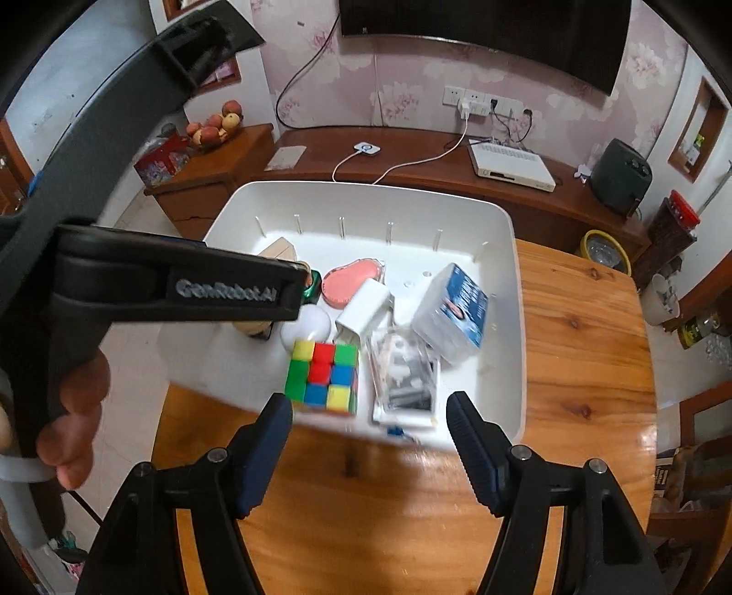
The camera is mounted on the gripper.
closest between point (271, 140) and point (364, 204):
point (364, 204)
viewer distance to point (222, 511):
5 centimetres
sensor-to-point (277, 287) distance:
8 centimetres
